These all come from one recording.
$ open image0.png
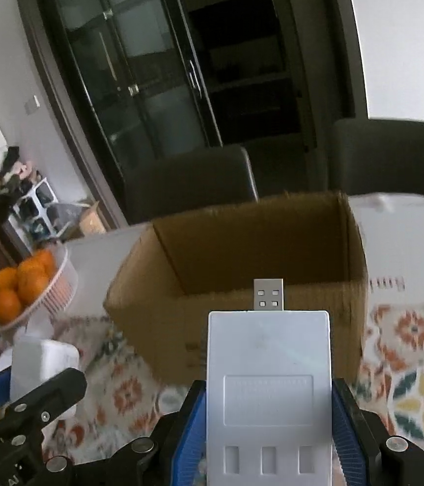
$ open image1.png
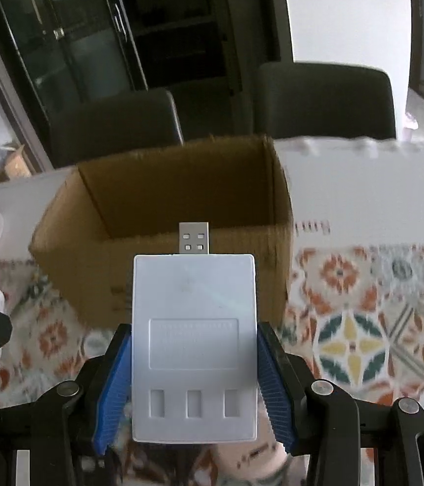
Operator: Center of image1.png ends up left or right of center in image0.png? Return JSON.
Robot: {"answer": "right"}
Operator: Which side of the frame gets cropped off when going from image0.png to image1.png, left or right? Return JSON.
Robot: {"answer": "left"}
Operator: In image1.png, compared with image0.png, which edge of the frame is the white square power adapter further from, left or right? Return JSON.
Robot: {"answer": "right"}
